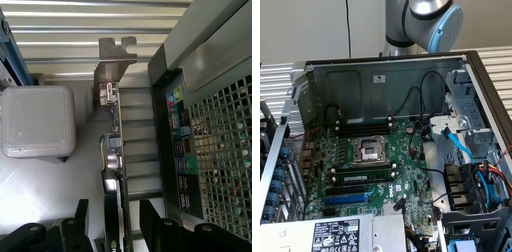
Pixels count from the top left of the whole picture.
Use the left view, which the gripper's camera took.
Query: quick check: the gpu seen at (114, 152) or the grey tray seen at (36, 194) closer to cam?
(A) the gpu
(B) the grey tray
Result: A
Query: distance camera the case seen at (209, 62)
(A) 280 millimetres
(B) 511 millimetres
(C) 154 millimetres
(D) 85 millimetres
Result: C
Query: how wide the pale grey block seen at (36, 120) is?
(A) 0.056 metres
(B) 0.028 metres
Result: B
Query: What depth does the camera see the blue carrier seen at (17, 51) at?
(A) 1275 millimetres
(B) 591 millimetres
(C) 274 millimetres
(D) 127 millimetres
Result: D
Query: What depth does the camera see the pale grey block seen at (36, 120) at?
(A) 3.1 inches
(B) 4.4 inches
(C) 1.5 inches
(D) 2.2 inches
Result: A
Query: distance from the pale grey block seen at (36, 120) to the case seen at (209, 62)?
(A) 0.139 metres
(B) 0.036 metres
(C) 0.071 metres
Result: A
